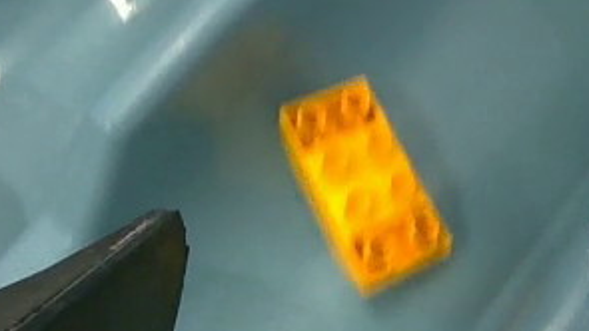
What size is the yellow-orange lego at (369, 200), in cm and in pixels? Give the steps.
Actual size ≈ 6.5 cm
Opposite edges: (312, 95), (409, 274)
Size in the image = sqrt((409 - 312)^2 + (274 - 95)^2) = 204 px
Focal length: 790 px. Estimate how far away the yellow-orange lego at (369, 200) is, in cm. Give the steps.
Depth = focal length * actual size / size in the image = 790 * 6.5 / 204 = 25.2 cm
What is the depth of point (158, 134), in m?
0.220
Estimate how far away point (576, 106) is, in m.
0.267
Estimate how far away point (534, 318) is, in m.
0.171
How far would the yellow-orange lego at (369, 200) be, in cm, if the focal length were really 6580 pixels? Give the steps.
Depth = focal length * actual size / size in the image = 6580 * 6.5 / 204 = 209.7 cm
